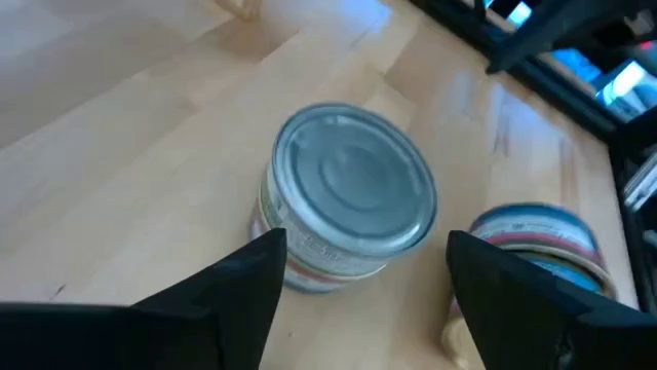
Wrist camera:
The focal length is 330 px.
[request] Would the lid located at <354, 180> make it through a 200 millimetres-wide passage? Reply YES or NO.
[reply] YES
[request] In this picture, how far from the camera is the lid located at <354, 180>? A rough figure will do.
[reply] Relative to the camera, the lid located at <354, 180> sits at a depth of 155 millimetres.
